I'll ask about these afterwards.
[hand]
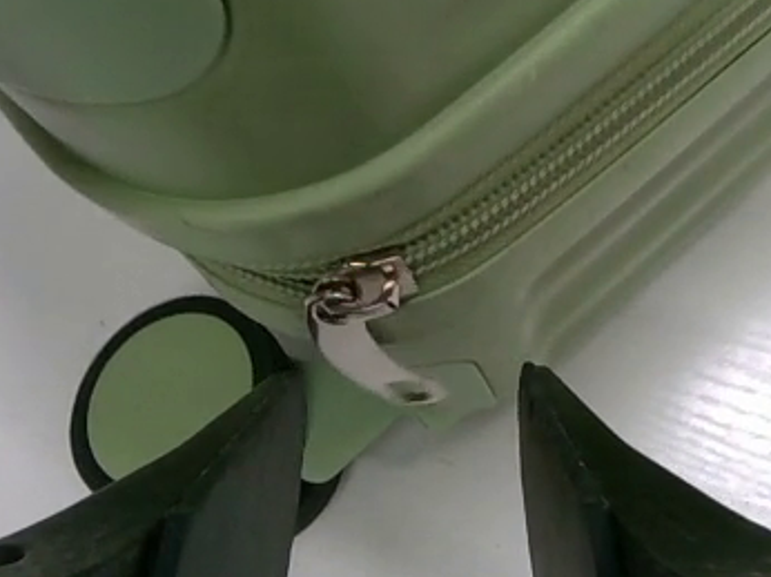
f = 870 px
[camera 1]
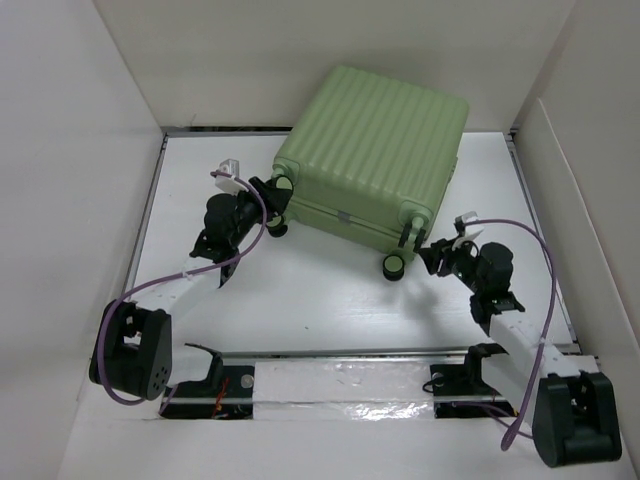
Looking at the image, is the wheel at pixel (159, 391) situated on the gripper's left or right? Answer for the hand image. Left
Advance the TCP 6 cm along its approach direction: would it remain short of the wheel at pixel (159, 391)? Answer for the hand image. Nope
